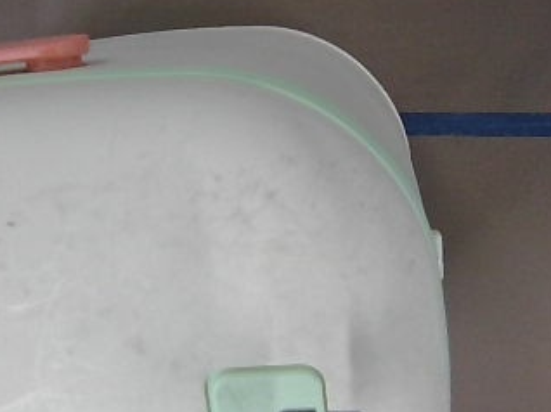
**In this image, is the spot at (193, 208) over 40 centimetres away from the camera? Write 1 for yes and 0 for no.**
0

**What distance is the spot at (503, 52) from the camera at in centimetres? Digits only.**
32.2

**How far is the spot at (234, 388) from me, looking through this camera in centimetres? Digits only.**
17.5

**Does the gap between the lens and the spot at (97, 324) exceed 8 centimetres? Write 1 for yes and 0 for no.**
1

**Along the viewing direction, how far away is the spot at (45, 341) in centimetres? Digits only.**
17.6

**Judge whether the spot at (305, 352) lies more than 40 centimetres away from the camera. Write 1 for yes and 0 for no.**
0

